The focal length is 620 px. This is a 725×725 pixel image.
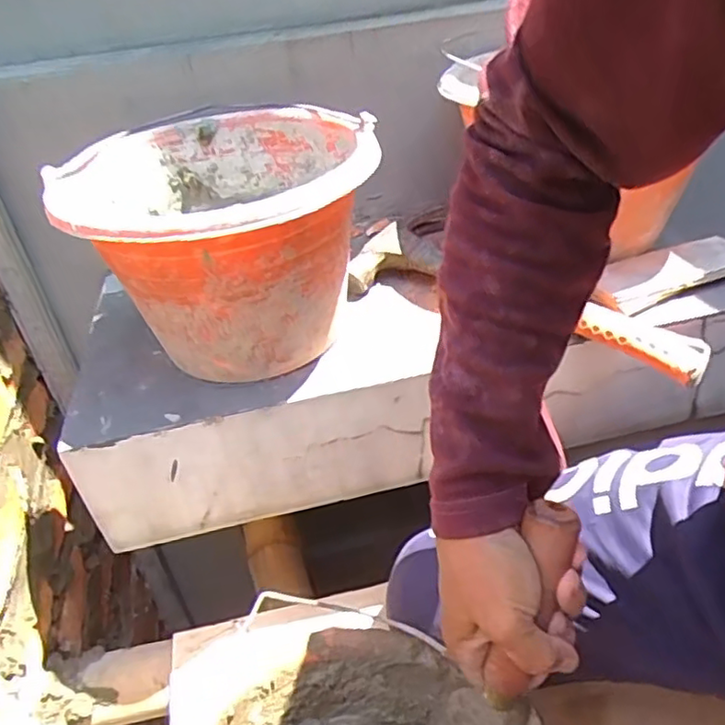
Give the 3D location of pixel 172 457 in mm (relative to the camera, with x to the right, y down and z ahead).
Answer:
(-148, 74, 485)

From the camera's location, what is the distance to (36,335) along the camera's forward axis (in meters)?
0.667

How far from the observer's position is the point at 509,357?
339 mm

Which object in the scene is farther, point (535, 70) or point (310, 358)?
point (310, 358)

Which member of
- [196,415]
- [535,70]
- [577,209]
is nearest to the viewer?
[535,70]

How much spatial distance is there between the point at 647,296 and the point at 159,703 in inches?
22.67

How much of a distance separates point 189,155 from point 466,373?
1.143 feet

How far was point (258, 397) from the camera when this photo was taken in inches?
19.15

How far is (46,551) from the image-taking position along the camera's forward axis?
2.077 feet

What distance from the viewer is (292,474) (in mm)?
526

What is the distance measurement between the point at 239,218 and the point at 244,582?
2.560ft

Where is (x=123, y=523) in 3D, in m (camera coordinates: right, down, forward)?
(-0.197, 0.133, 0.513)

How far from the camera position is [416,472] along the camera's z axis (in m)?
0.561

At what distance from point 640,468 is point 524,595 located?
18.1 centimetres

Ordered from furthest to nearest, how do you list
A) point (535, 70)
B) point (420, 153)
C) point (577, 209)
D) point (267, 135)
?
point (420, 153), point (267, 135), point (577, 209), point (535, 70)

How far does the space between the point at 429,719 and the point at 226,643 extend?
0.239 meters

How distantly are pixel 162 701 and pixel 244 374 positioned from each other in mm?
336

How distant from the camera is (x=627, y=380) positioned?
55.7cm

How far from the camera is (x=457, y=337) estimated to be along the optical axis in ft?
1.147

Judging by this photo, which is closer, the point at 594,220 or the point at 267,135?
the point at 594,220

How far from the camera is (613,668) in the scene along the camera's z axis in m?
0.448

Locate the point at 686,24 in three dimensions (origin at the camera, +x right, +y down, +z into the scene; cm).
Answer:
(11.0, -11.4, 21.0)

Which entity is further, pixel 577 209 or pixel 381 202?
pixel 381 202
